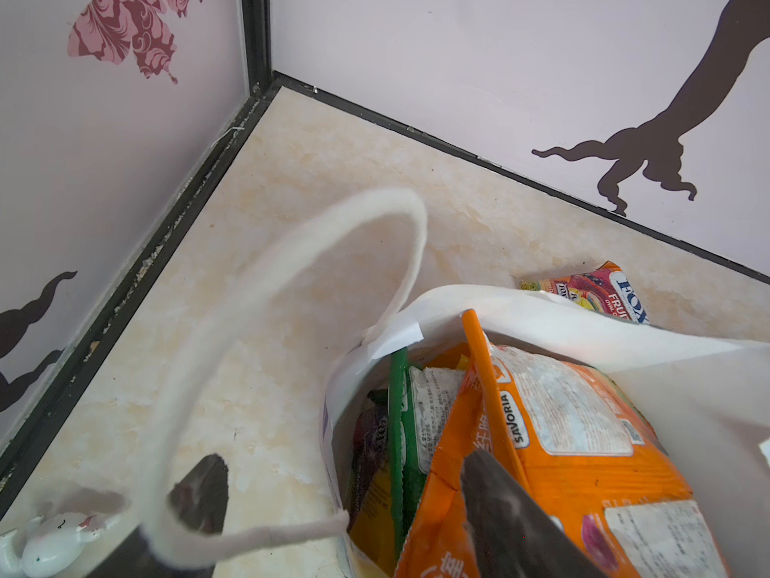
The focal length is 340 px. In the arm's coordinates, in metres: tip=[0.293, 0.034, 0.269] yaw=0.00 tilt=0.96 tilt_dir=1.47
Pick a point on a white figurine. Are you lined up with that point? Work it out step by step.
White figurine: pixel (49, 544)
Where the gripper would land if lowered straight down: (302, 476)
Offset right in the picture ≈ -0.183 m
Offset up in the picture ≈ -0.039 m
Picture right, in the arm's axes = (cos(yaw), sin(yaw)) = (cos(0.00), sin(0.00)) = (1.000, 0.000)
Picture up, in the arm's axes = (-sin(yaw), cos(yaw)) = (0.000, 1.000)
Move = offset right × picture right + offset up × picture up = -0.183 × (1.000, 0.000) + (-0.039) × (0.000, 1.000) = (-0.183, -0.039) m
Goal = tip + move = (0.293, 0.034) + (-0.183, -0.039) = (0.110, -0.005) m
Distance to move = √((-0.183)² + (-0.039)²) = 0.187 m
Lined up (within 0.02 m)? 0.187 ≥ 0.02, so no
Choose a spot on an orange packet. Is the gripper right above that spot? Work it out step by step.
Orange packet: pixel (586, 439)
Where the gripper would land if lowered straight down: (302, 476)
Offset right in the picture ≈ 0.118 m
Offset up in the picture ≈ 0.013 m
Picture right, in the arm's axes = (cos(yaw), sin(yaw)) = (cos(0.00), sin(0.00)) = (1.000, 0.000)
Picture up, in the arm's axes = (-sin(yaw), cos(yaw)) = (0.000, 1.000)
Move = offset right × picture right + offset up × picture up = 0.118 × (1.000, 0.000) + 0.013 × (0.000, 1.000) = (0.118, 0.013) m
Goal = tip + move = (0.293, 0.034) + (0.118, 0.013) = (0.411, 0.047) m
Distance to move = √(0.118² + 0.013²) = 0.119 m
Lined up (within 0.02 m)? 0.119 ≥ 0.02, so no
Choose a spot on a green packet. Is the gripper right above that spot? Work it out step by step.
Green packet: pixel (399, 414)
Where the gripper would land if lowered straight down: (302, 476)
Offset right in the picture ≈ 0.044 m
Offset up in the picture ≈ 0.028 m
Picture right, in the arm's axes = (cos(yaw), sin(yaw)) = (cos(0.00), sin(0.00)) = (1.000, 0.000)
Picture up, in the arm's axes = (-sin(yaw), cos(yaw)) = (0.000, 1.000)
Move = offset right × picture right + offset up × picture up = 0.044 × (1.000, 0.000) + 0.028 × (0.000, 1.000) = (0.044, 0.028) m
Goal = tip + move = (0.293, 0.034) + (0.044, 0.028) = (0.337, 0.062) m
Distance to move = √(0.044² + 0.028²) = 0.052 m
Lined up (within 0.02 m)? 0.052 ≥ 0.02, so no
